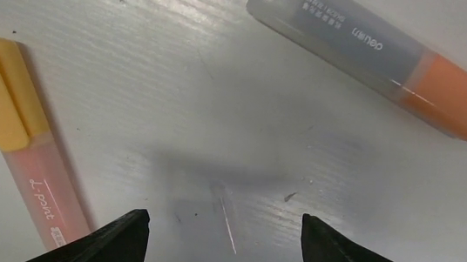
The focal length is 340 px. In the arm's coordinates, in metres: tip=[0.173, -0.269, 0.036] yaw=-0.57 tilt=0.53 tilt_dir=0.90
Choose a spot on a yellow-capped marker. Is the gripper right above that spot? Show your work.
Yellow-capped marker: at (23, 144)
Where the gripper would land: (221, 197)
Gap right in the picture: about -0.087 m
Gap up in the picture: about 0.031 m
Picture right, in the arm's axes = (cos(yaw), sin(yaw)) = (cos(-0.57), sin(-0.57)) = (0.842, -0.540)
Picture up, in the arm's axes = (-sin(yaw), cos(yaw)) = (0.540, 0.842)
Move = gap right * picture right + gap up * picture up = -0.087 * (0.842, -0.540) + 0.031 * (0.540, 0.842) = (-0.057, 0.073) m
Goal = tip + move = (0.173, -0.269) + (-0.057, 0.073) = (0.116, -0.196) m
Length of the move = sqrt((-0.057)^2 + 0.073^2) = 0.093 m
Lined up (within 0.02 m)? 0.093 >= 0.02, so no
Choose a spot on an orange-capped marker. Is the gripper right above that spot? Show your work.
Orange-capped marker: at (375, 53)
Where the gripper would land: (221, 197)
Gap right in the picture: about 0.064 m
Gap up in the picture: about 0.069 m
Picture right, in the arm's axes = (cos(yaw), sin(yaw)) = (cos(-0.57), sin(-0.57)) = (0.842, -0.540)
Picture up, in the arm's axes = (-sin(yaw), cos(yaw)) = (0.540, 0.842)
Move = gap right * picture right + gap up * picture up = 0.064 * (0.842, -0.540) + 0.069 * (0.540, 0.842) = (0.091, 0.024) m
Goal = tip + move = (0.173, -0.269) + (0.091, 0.024) = (0.264, -0.245) m
Length of the move = sqrt(0.091^2 + 0.024^2) = 0.094 m
Lined up (within 0.02 m)? 0.094 >= 0.02, so no
